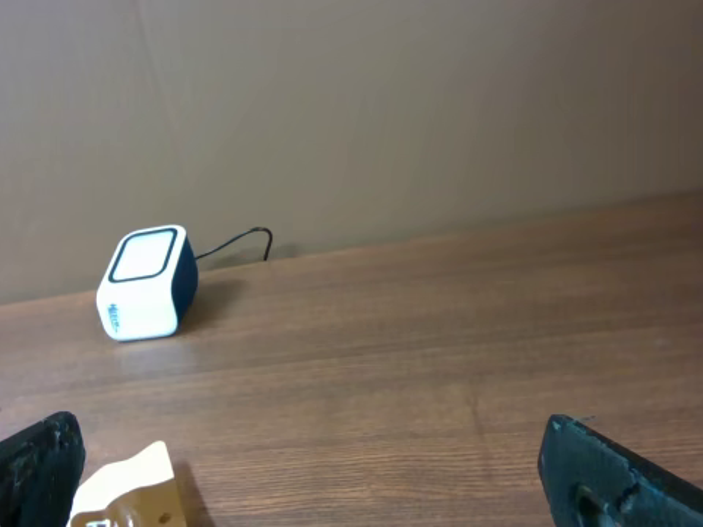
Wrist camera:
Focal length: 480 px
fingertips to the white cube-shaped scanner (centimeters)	44.2
